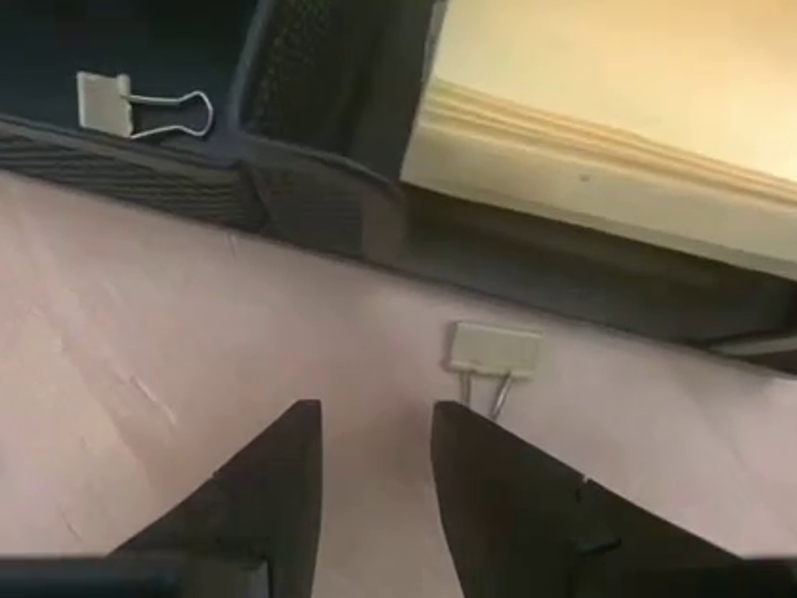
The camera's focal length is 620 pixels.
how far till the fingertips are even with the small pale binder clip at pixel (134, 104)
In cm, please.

about 3.4 centimeters

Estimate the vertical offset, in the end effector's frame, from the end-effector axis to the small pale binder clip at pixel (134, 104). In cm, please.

up 5.4 centimeters

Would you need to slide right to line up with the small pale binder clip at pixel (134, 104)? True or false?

false

